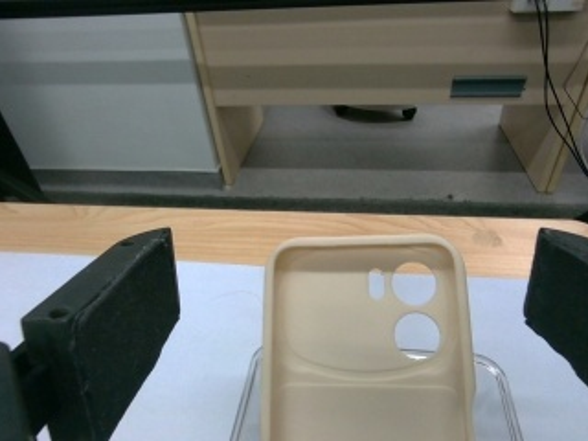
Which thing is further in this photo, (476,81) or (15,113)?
(15,113)

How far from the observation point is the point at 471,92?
1201mm

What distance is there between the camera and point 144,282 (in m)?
0.080

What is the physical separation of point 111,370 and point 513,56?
1.333 metres

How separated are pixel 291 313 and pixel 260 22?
1213 mm

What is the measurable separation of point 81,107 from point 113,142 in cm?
15.5

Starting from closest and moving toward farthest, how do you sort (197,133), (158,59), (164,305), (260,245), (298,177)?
(164,305)
(260,245)
(158,59)
(197,133)
(298,177)

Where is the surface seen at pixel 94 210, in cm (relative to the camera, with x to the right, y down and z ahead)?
(-21.1, -1.1, 43.3)

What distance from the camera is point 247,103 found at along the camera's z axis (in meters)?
1.378

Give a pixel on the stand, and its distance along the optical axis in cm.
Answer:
(489, 386), 21.7 cm

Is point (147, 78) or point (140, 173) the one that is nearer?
point (147, 78)

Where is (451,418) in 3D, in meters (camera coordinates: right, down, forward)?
(0.059, 0.075, 0.147)

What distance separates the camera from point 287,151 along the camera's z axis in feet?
5.786

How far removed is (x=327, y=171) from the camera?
160.6 centimetres

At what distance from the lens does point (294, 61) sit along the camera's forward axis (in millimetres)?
1254

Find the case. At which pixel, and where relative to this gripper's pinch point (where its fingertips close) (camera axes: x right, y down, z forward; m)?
(364,342), offset (0.014, 0.043, 0.049)

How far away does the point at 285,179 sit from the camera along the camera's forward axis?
159.3 centimetres

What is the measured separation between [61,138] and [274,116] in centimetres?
96.1

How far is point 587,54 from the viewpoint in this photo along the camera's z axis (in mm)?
1069
